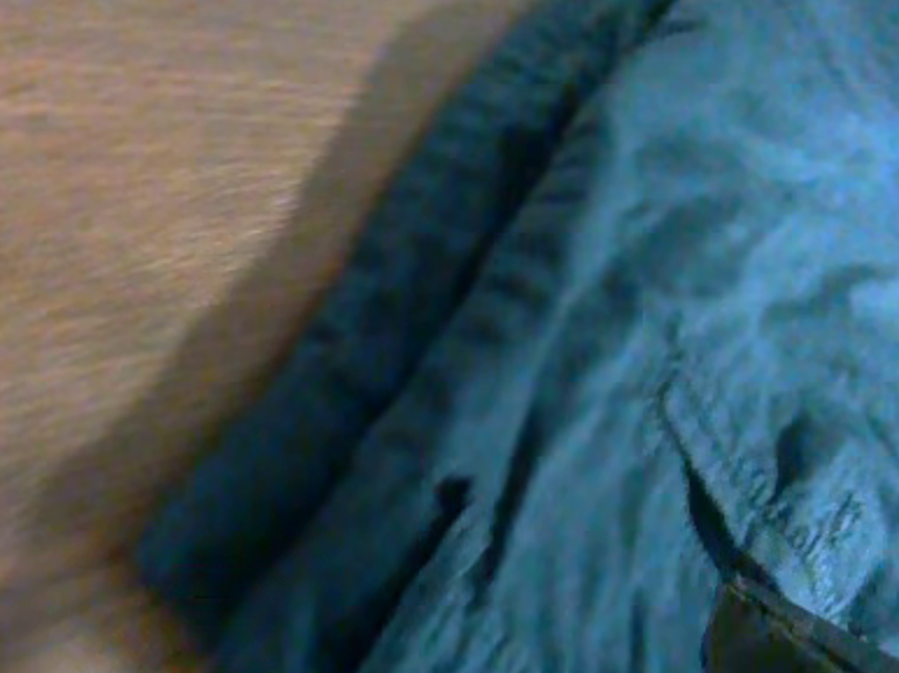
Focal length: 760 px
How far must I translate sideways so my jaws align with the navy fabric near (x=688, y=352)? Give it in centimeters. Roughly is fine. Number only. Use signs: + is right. 8
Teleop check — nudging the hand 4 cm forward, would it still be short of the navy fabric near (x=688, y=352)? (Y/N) Y.
